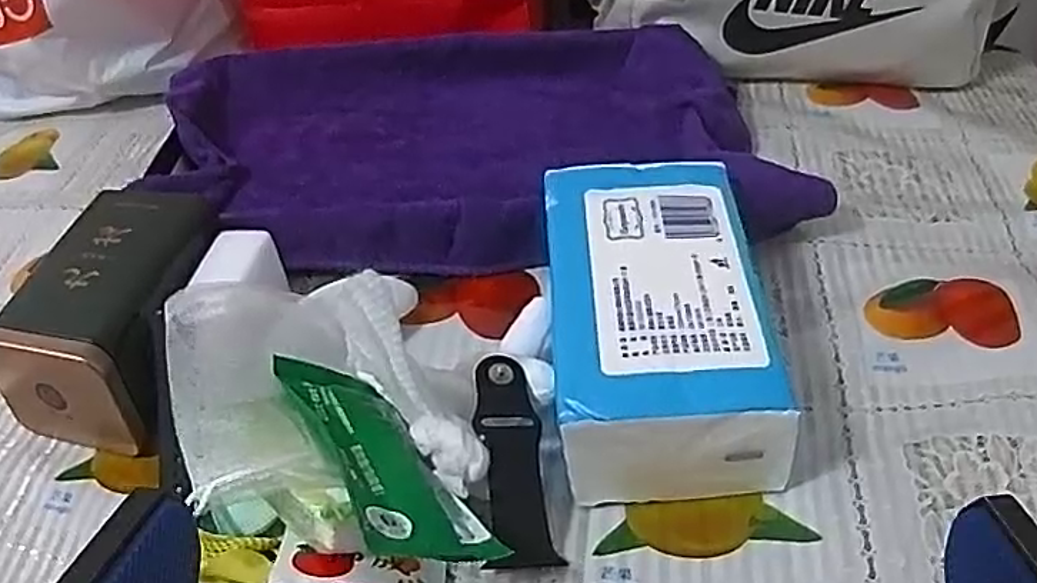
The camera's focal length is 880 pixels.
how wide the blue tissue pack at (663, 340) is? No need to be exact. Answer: Approx. 9 cm.
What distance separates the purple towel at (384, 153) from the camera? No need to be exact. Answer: Approx. 55 cm.
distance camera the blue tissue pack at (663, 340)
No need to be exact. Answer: Approx. 33 cm.
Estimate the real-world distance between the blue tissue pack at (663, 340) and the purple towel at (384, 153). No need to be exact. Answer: Approx. 28 cm.
